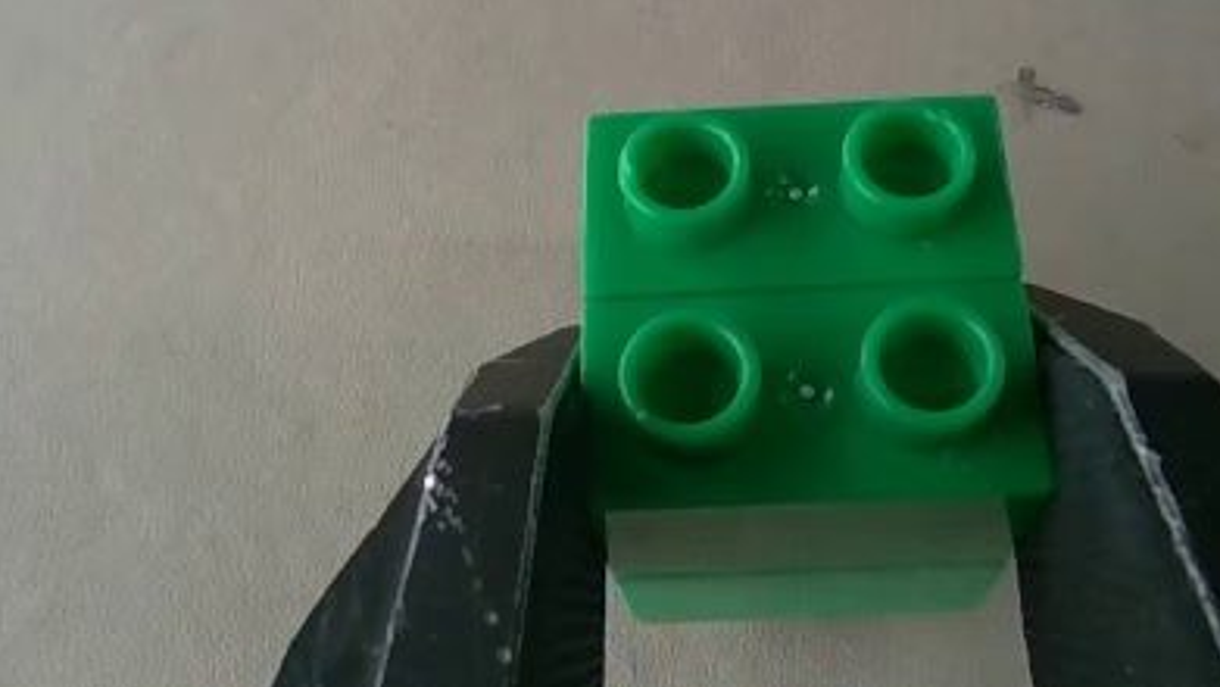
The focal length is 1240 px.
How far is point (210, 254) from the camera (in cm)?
13.4
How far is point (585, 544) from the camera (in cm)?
8.7
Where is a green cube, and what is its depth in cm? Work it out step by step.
Location: (806, 329)
Endpoints: (581, 371), (1030, 348)
Span in pixels = sqrt((1030 - 581)^2 + (371 - 348)^2) = 450 px
Physical span: about 3.2 cm
Depth = focal length * physical span / span in pixels = 1240 * 3.2 / 450 = 8.8 cm
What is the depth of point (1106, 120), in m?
0.139
